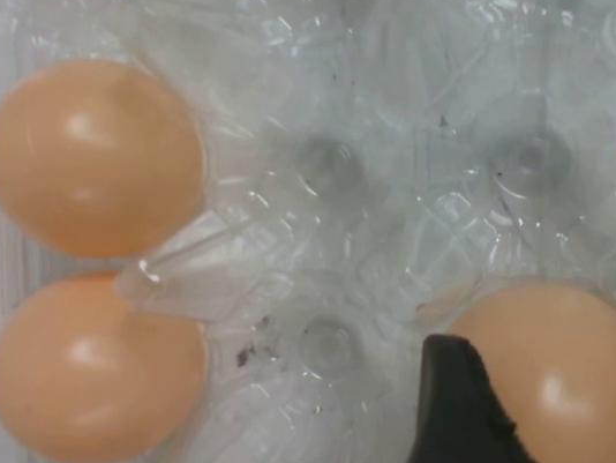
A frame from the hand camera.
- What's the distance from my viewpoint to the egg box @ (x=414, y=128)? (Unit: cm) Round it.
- Roughly 16 centimeters from the viewpoint.
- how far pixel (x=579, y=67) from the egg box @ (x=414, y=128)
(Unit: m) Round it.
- Close to 0.04 meters.
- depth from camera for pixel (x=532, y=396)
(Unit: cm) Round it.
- Maybe 12 centimeters.
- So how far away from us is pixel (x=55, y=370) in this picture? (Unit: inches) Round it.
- Depth: 6 inches.
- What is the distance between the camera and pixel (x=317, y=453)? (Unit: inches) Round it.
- It's about 7 inches away.
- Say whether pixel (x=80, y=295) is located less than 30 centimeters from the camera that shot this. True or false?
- True
